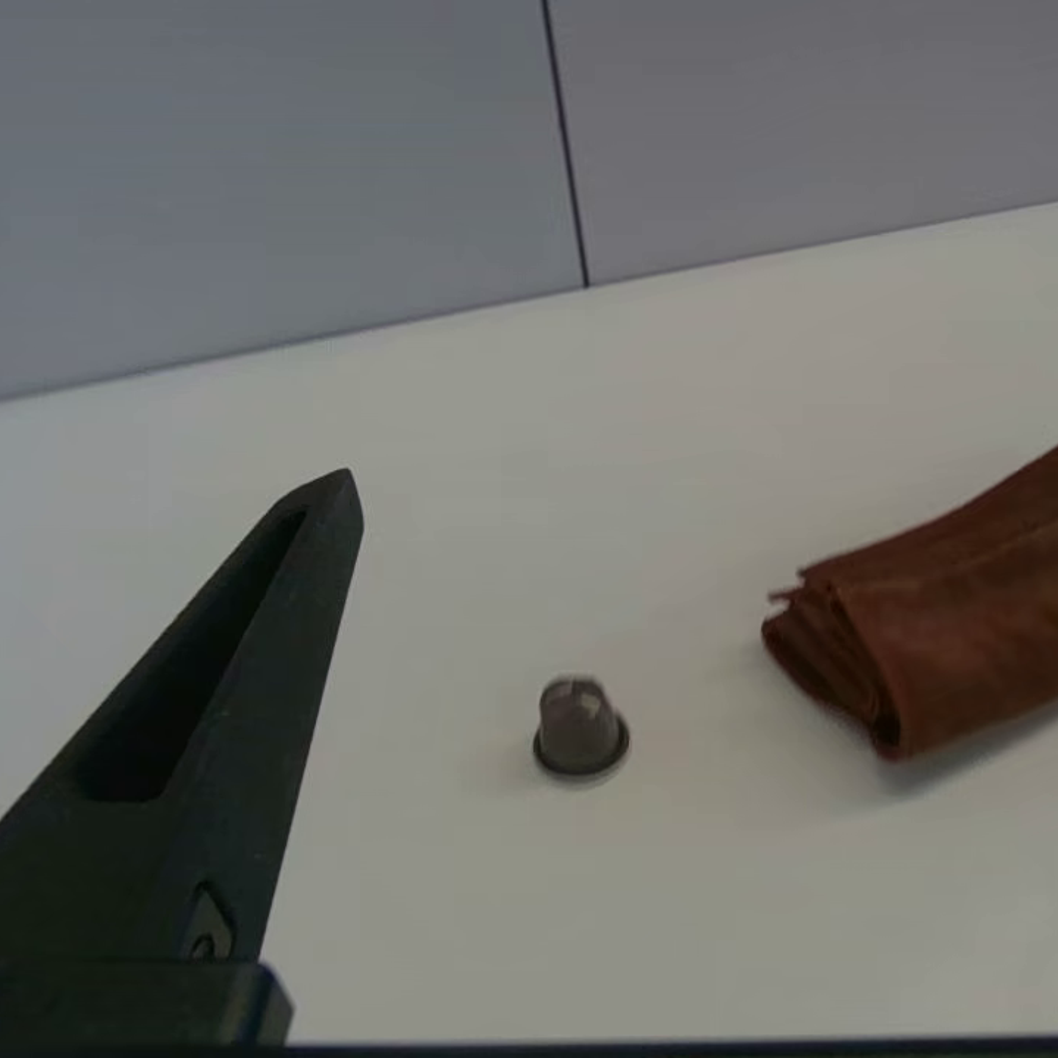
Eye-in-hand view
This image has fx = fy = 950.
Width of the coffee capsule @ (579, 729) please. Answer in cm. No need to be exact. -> 3 cm.
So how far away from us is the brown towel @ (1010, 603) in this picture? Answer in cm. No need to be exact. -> 34 cm.
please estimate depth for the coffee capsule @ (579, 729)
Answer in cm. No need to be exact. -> 33 cm.
